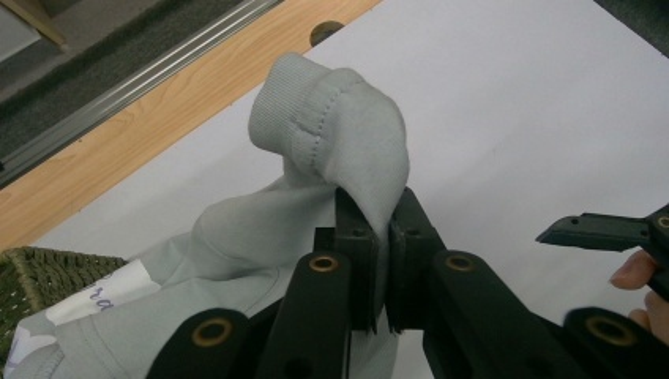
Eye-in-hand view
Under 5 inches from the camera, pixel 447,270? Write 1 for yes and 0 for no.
1
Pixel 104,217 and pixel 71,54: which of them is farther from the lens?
pixel 71,54
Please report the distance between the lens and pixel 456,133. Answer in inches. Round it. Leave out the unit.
14
